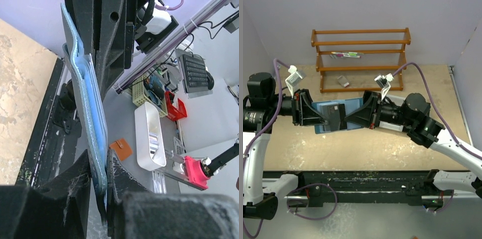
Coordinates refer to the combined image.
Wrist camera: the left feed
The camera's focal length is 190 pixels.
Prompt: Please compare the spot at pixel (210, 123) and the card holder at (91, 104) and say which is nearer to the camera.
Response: The card holder at (91, 104).

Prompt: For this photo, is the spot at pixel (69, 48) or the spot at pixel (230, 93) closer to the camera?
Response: The spot at pixel (69, 48).

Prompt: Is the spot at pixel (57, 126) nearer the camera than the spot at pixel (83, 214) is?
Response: No.

